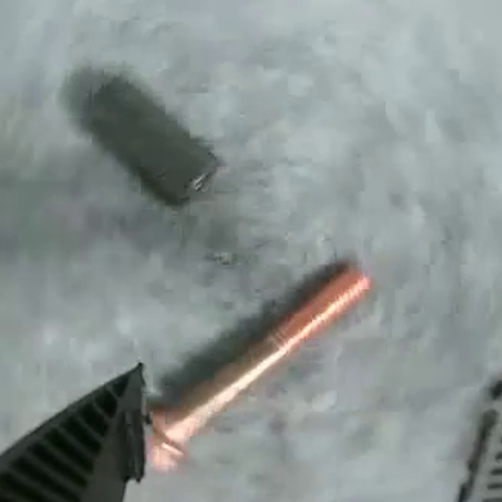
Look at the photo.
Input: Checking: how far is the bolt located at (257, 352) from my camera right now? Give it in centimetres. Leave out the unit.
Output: 17.9
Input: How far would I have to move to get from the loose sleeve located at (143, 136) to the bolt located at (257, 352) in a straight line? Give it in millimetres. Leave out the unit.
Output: 62
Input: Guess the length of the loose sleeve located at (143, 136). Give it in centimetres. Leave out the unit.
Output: 4.7
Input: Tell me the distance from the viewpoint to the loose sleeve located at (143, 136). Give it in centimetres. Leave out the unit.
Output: 17.4
